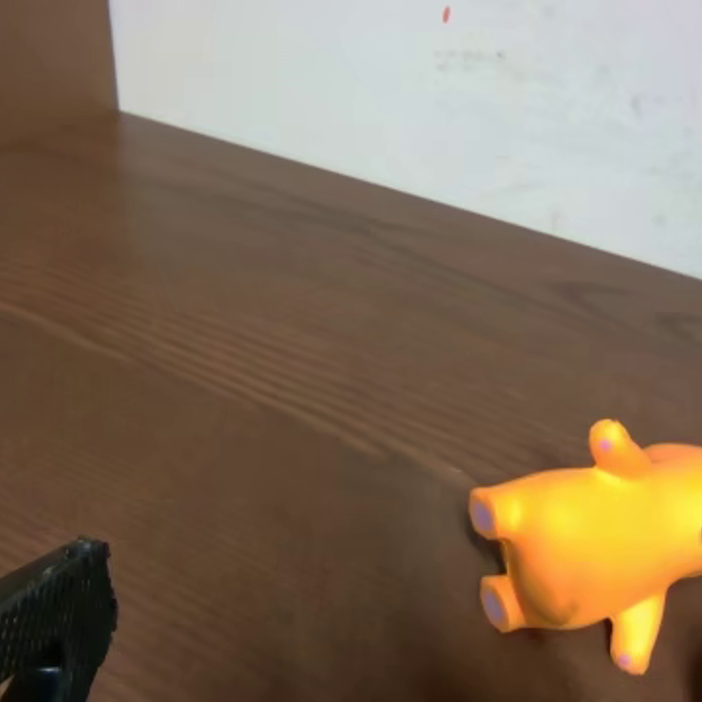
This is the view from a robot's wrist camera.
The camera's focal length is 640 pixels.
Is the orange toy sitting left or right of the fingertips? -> right
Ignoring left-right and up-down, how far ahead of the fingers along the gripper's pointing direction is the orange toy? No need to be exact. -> 12 centimeters
